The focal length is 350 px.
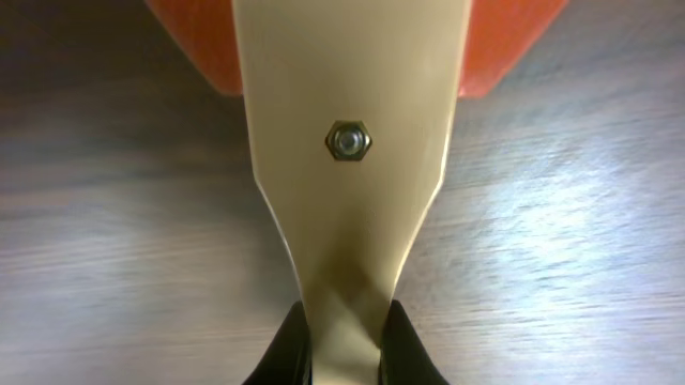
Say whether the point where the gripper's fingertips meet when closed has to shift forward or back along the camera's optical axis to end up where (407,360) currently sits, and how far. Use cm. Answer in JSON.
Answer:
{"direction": "back", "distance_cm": 3.3}

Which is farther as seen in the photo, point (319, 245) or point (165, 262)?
point (165, 262)

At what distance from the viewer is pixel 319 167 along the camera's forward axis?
77 mm

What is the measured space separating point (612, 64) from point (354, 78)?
0.206 ft

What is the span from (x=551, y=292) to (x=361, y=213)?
3.18 inches

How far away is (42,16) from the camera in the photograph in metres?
0.087

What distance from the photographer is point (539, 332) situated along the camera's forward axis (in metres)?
0.125

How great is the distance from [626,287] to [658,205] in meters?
0.031

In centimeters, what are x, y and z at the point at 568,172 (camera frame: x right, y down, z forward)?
(6.3, -0.5, 9.5)

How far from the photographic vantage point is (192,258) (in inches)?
4.79

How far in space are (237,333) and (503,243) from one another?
106 millimetres

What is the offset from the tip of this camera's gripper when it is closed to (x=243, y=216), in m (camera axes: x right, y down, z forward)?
(-0.030, -0.027, 0.016)

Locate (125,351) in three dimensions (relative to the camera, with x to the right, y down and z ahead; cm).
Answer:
(-9.5, 7.1, 15.2)

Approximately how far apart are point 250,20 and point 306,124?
0.074ft

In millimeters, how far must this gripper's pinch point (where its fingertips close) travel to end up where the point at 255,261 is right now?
40

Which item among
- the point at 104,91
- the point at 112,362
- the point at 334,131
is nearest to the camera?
the point at 334,131

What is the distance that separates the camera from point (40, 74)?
0.307ft

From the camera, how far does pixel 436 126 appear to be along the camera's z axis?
75 millimetres

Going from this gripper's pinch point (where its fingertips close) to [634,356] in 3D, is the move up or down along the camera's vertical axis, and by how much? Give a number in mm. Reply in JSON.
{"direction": "down", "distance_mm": 26}

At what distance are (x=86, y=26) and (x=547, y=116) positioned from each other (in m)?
0.119

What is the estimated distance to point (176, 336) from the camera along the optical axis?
144 mm

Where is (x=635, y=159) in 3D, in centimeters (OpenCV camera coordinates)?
(7.9, -0.8, 9.2)

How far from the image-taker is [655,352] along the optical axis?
12.5 cm

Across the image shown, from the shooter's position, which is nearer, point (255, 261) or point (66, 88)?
point (66, 88)

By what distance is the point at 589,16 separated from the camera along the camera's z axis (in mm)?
77

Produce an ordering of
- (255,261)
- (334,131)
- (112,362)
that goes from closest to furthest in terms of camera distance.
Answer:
(334,131), (255,261), (112,362)
